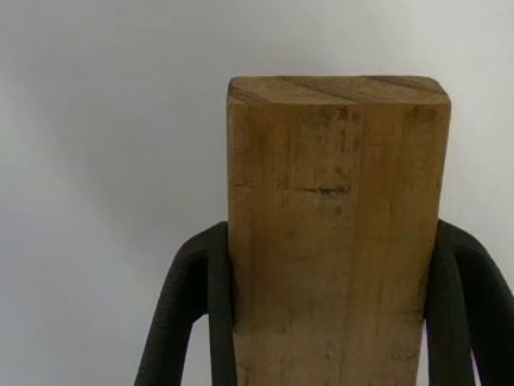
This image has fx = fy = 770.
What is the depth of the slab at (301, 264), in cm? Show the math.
Actual size ≈ 3.3 cm
Edges: (232, 264), (429, 264)
Apparent size = 429 - 232 = 197 px
Depth = focal length * actual size / apparent size = 770 * 3.3 / 197 = 12.9 cm
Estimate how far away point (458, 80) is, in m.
0.213
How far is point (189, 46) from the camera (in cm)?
20.4
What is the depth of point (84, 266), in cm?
22.5
